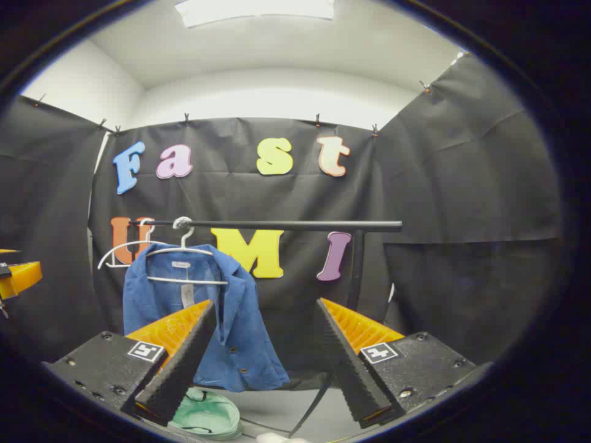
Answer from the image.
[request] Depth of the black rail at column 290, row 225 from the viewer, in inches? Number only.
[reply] 13.5
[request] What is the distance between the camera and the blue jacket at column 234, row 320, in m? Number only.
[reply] 0.428
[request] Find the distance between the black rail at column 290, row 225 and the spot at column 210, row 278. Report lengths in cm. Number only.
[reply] 31.4
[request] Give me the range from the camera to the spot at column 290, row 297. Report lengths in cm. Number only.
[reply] 96.4
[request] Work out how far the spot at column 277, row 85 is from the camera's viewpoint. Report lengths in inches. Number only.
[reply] 47.9
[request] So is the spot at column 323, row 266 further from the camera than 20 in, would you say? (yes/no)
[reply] yes
